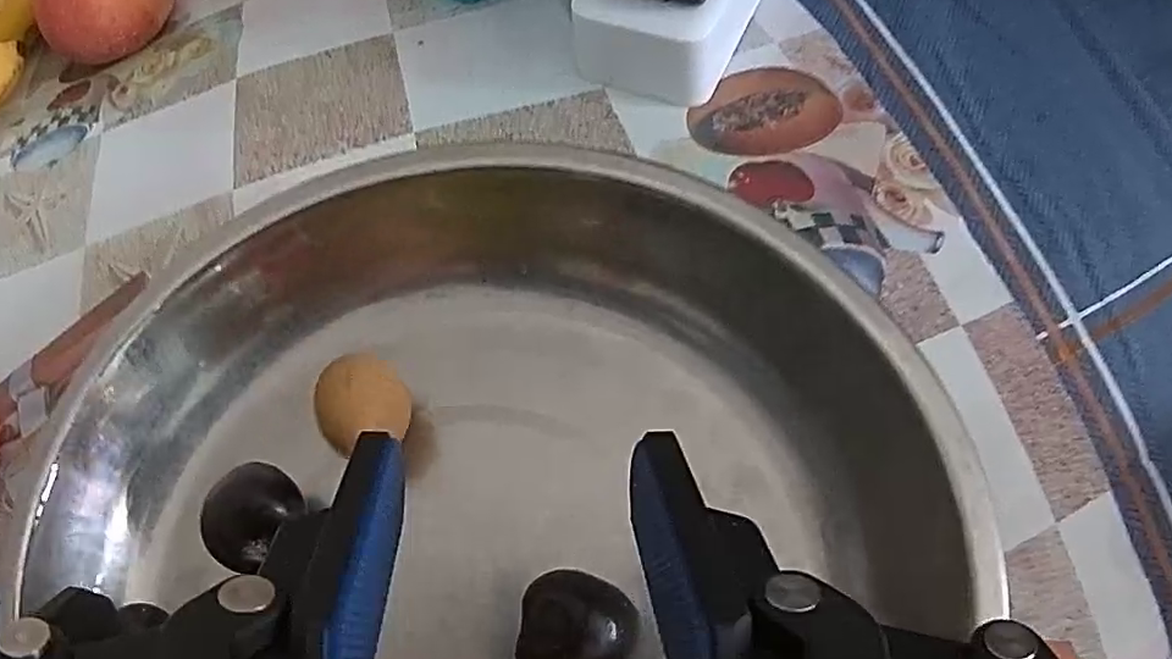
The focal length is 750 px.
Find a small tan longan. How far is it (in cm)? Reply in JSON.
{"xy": [365, 400], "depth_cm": 18.5}
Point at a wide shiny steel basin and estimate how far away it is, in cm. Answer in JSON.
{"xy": [779, 349], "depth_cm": 17.1}
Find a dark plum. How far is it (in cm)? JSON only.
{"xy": [576, 632], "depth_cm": 14.1}
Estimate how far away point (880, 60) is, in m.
0.237
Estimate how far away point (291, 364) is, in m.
0.206
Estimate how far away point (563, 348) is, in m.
0.197
